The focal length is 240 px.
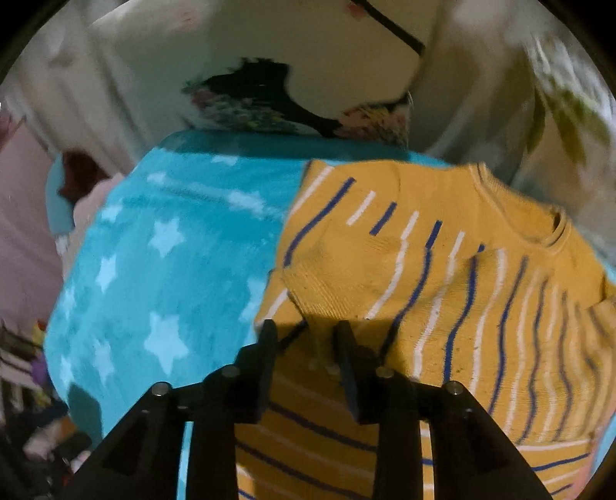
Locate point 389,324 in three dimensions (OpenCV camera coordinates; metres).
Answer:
(0.049, 0.035, 0.129)

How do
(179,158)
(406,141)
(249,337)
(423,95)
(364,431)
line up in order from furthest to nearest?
(179,158)
(406,141)
(423,95)
(249,337)
(364,431)

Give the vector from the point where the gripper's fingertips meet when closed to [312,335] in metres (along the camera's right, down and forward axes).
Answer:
(0.004, 0.005, 0.003)

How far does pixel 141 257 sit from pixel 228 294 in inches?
4.96

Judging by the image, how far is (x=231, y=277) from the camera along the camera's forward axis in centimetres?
18.4

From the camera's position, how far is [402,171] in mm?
190

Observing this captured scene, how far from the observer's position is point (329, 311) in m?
0.13

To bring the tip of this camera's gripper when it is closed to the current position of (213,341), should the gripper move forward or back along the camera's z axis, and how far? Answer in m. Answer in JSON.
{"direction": "forward", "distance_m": 0.034}

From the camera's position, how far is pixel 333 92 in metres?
0.16

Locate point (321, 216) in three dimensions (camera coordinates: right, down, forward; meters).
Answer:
(0.012, -0.034, 0.164)

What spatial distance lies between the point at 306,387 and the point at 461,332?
0.10 metres

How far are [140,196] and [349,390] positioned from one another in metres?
0.33

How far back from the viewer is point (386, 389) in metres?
0.07

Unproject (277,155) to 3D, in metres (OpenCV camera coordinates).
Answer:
(-0.030, -0.121, 0.243)

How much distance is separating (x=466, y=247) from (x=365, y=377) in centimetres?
13.6

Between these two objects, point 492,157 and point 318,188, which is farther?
point 492,157

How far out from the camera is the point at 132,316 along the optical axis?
0.18 meters

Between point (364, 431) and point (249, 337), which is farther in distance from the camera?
point (249, 337)

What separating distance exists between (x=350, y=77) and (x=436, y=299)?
177 mm

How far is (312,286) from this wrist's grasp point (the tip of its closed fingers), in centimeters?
2.5

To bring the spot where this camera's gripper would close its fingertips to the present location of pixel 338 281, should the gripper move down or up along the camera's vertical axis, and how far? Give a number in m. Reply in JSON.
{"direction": "up", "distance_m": 0.027}

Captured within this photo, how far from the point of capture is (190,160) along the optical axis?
10.86 inches

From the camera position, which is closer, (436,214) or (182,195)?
(436,214)

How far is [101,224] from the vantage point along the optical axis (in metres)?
0.25

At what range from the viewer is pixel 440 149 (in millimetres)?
244

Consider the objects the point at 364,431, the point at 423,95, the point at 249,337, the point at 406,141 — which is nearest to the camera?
the point at 364,431

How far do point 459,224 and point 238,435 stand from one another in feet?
0.75
